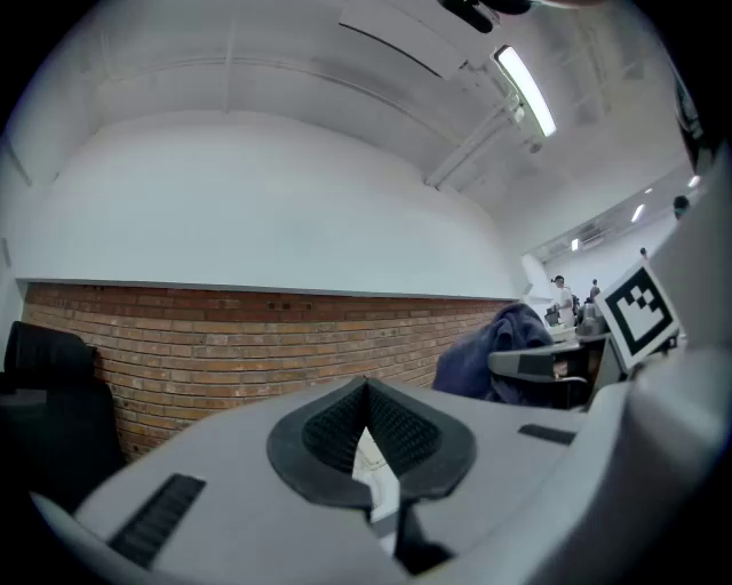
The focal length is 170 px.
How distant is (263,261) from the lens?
73.5cm

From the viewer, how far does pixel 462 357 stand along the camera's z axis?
18.9 centimetres

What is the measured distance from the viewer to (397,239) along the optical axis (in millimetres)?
1208

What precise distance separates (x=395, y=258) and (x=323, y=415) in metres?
1.12

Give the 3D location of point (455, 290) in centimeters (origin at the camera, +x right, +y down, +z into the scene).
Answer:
(75.3, -1.5, 136.2)

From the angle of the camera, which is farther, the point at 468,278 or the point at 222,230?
the point at 468,278

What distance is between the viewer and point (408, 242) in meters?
1.26

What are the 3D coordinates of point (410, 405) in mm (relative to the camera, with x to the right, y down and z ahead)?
(20, 52, 70)

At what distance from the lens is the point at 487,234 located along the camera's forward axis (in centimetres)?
233.3

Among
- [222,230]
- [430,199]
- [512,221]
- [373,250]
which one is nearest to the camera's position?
[222,230]

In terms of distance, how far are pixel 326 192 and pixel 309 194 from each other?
12.8 centimetres

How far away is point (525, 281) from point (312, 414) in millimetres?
3594

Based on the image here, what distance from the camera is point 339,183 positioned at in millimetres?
1125

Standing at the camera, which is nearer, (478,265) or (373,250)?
(373,250)

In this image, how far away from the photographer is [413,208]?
1465mm

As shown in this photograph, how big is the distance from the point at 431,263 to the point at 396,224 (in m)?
0.41

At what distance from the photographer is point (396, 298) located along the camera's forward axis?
121.3 centimetres
